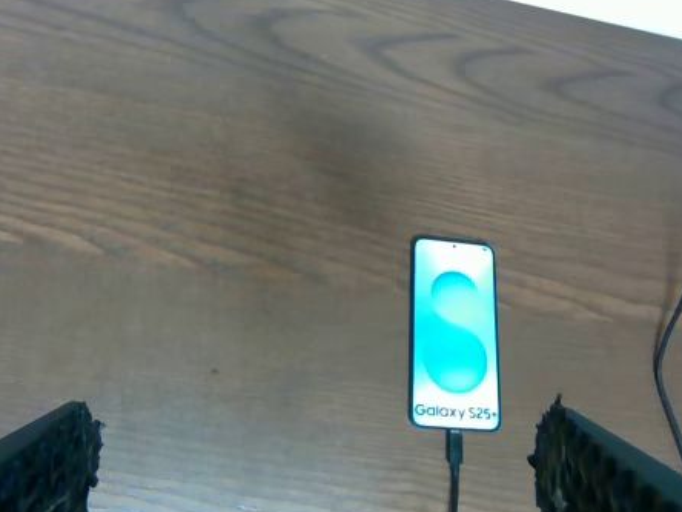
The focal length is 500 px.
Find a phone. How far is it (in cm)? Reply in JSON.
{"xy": [456, 400], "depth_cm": 39.9}
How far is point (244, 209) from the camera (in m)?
0.422
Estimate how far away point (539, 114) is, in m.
0.509
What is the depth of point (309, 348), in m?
0.397
